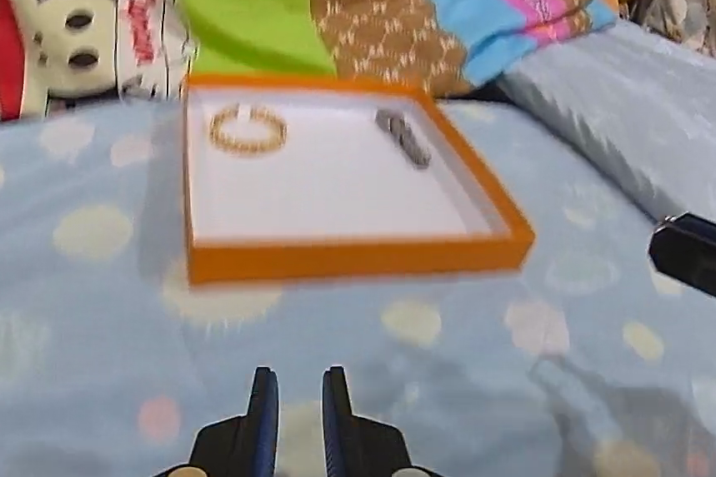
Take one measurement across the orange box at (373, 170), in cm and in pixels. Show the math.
Physical size ≈ 21.4 cm
Edges: (184, 179), (487, 166)
Size in the image = √((487 - 184)² + (179 - 166)²) = 303 px
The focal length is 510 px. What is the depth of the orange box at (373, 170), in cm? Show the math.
Distance = focal length · physical size / size in the image = 510 · 21.4 / 303 = 36.0 cm
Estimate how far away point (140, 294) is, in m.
0.26
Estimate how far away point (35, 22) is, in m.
0.36
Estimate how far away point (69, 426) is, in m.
0.20
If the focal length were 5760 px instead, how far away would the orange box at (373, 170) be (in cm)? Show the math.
Distance = focal length · physical size / size in the image = 5760 · 21.4 / 303 = 406.8 cm
